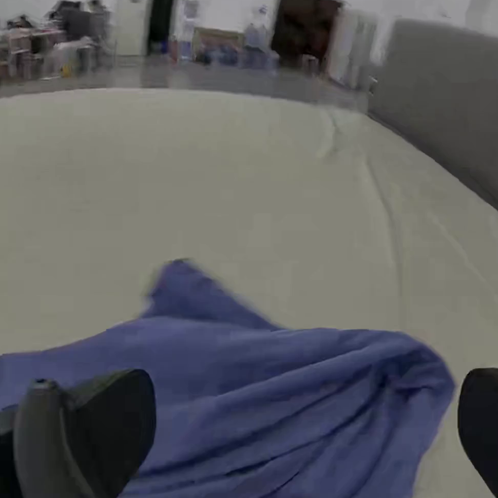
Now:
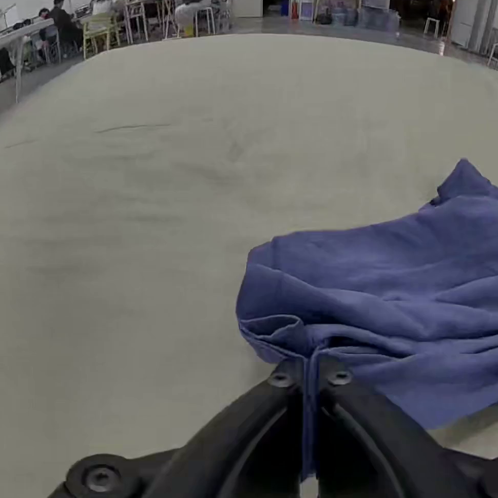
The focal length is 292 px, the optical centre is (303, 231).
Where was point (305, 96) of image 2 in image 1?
[90, 180]
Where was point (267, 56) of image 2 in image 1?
[89, 123]
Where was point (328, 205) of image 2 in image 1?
[54, 321]
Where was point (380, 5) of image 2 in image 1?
[260, 44]
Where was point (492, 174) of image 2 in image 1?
[255, 255]
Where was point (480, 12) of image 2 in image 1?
[356, 47]
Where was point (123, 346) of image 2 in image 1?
out of view
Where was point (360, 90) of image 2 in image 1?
[153, 162]
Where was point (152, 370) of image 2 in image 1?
out of view
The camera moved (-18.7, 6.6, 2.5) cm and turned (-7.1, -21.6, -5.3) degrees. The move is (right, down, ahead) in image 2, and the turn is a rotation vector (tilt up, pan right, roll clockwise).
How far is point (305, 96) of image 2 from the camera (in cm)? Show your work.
Same point in image 1: (90, 180)
Lens distortion: too large to triangulate
Estimated depth ≈ 48.9 cm
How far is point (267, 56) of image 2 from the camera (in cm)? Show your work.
Same point in image 1: (89, 123)
Lens distortion: too large to triangulate
Estimated depth ≈ 71.9 cm
